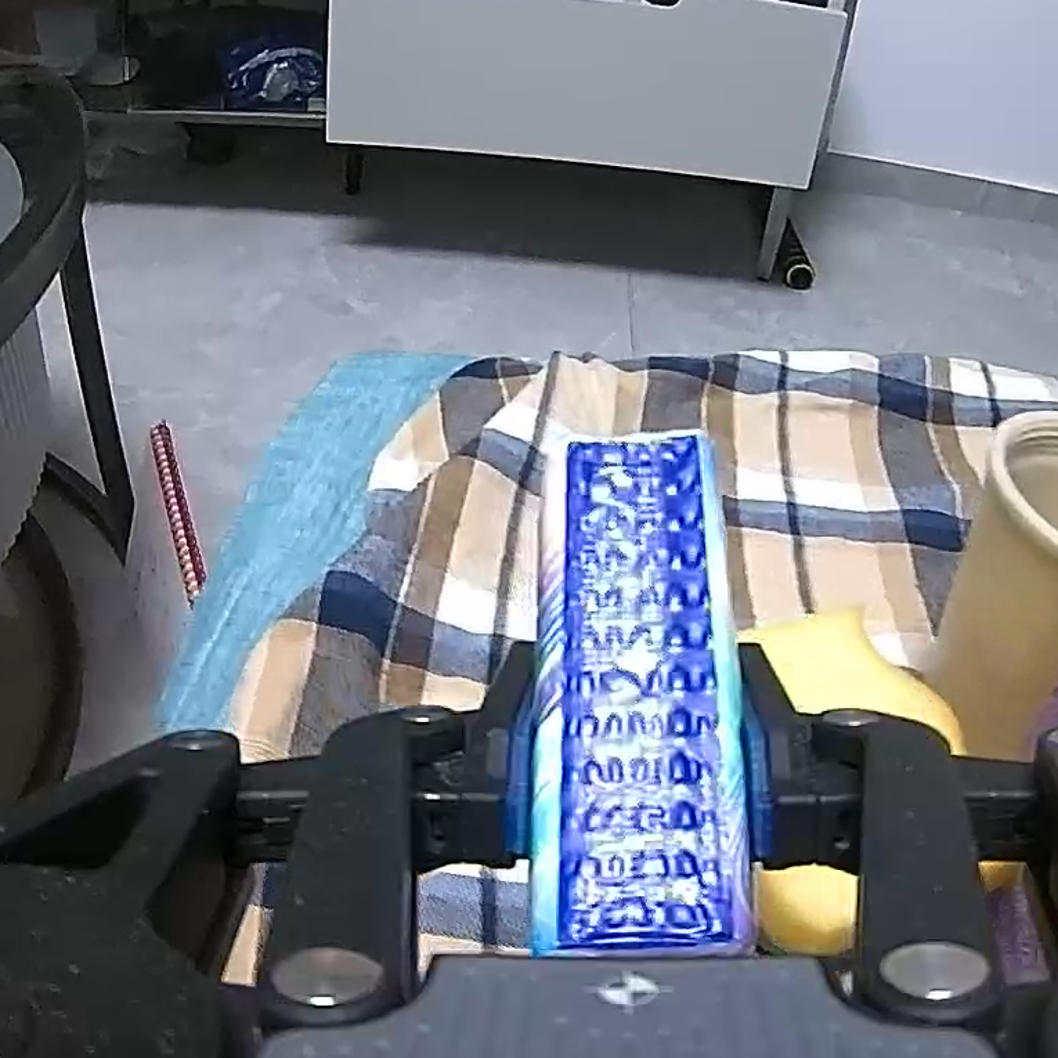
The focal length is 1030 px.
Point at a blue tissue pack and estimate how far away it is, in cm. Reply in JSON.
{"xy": [642, 676], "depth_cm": 11.9}
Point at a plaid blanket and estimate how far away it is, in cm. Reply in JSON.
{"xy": [833, 441], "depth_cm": 48.5}
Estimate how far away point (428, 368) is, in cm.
47.8
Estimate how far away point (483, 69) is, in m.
1.15
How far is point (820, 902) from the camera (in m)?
0.24
